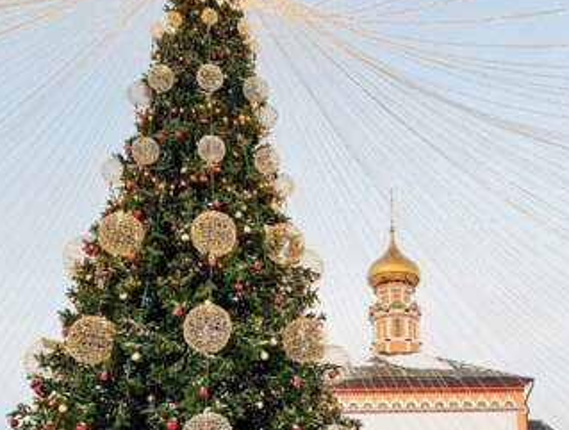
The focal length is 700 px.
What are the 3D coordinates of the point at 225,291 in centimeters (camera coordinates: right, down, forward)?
(-78, 105, 953)

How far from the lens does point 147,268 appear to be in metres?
9.66

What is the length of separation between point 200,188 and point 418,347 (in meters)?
28.2

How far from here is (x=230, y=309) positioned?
9.53 m

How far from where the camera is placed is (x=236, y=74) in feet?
37.6

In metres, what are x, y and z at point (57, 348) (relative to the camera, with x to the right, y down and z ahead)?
(-2.99, 1.80, 9.60)

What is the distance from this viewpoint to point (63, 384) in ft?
30.0

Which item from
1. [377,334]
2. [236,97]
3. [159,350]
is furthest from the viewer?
[377,334]

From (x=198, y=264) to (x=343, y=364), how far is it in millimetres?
2619

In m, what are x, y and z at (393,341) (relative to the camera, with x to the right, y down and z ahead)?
(5.71, 6.67, 35.90)

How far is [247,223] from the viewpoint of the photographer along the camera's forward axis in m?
9.99

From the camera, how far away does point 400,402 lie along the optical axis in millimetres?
31518

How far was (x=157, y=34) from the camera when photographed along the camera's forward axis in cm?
1179

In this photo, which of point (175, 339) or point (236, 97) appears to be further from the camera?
point (236, 97)

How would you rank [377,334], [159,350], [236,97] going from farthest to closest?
1. [377,334]
2. [236,97]
3. [159,350]

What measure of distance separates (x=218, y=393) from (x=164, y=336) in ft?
3.32

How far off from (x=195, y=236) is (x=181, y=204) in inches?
40.5

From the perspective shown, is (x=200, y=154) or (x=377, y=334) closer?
(x=200, y=154)

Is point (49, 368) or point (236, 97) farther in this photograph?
point (236, 97)

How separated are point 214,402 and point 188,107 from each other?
15.2 ft

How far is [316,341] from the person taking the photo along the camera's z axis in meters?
9.33

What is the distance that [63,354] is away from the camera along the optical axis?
9496 millimetres

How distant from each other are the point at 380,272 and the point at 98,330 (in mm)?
29130
